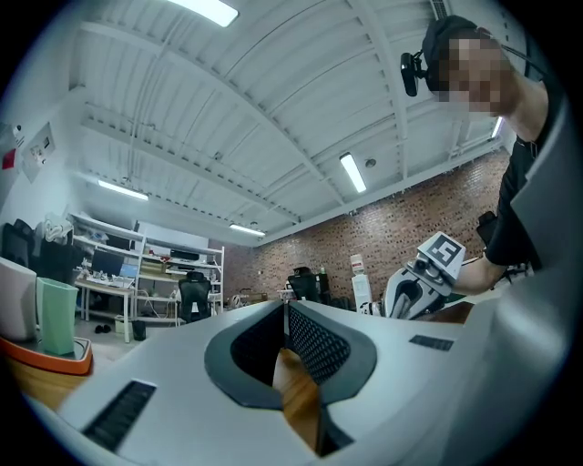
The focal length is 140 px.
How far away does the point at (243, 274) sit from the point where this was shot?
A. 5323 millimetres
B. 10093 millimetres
A
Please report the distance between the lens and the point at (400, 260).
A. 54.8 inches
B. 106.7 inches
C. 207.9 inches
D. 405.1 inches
B
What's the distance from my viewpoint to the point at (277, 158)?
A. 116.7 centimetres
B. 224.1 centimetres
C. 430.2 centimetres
B
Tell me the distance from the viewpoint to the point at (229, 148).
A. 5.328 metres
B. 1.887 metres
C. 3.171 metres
B
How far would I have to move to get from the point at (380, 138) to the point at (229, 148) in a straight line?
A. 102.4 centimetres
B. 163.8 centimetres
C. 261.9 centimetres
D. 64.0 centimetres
C
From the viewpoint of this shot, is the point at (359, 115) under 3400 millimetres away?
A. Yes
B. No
A
